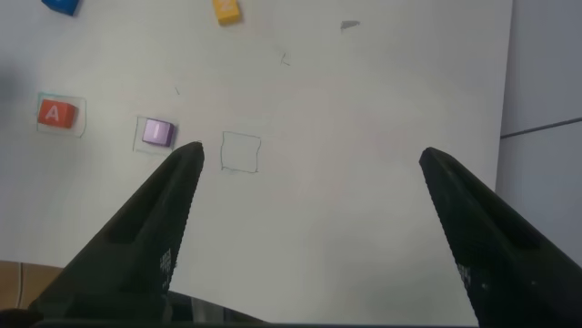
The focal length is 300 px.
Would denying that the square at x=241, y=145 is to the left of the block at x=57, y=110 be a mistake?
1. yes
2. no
2. no

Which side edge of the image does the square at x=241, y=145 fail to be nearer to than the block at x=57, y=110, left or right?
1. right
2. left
2. left

